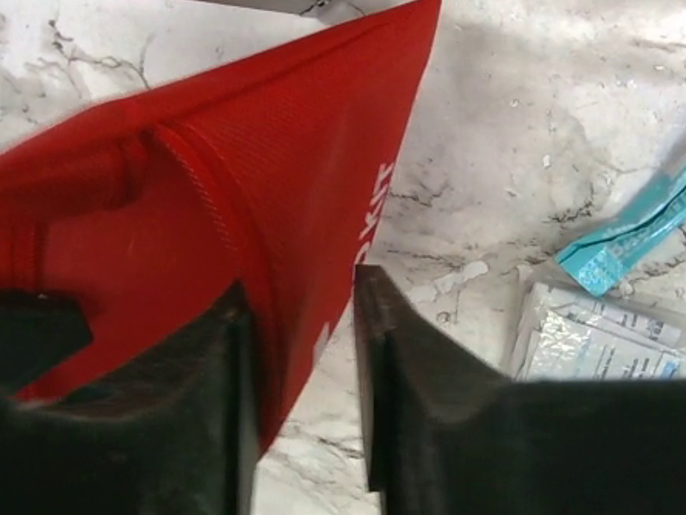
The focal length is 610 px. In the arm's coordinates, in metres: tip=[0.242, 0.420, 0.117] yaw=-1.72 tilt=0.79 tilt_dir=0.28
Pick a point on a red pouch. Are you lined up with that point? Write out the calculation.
Red pouch: pixel (246, 170)
Going straight down, the gripper lands at: (311, 275)
Offset right in the picture ≈ 0.001 m
Offset up in the picture ≈ 0.029 m
Picture right, in the arm's axes = (cos(yaw), sin(yaw)) = (cos(-1.72), sin(-1.72)) = (-0.149, -0.989)
Picture up, in the arm's axes = (-sin(yaw), cos(yaw)) = (0.989, -0.149)
Move = offset right × picture right + offset up × picture up = 0.001 × (-0.149, -0.989) + 0.029 × (0.989, -0.149) = (0.029, -0.005) m
New position = tip + move = (0.242, 0.420) + (0.029, -0.005) = (0.271, 0.415) m
Distance to move = √(0.029² + (-0.005)²) = 0.029 m
Lined up (within 0.02 m)? 0.029 ≥ 0.02, so no
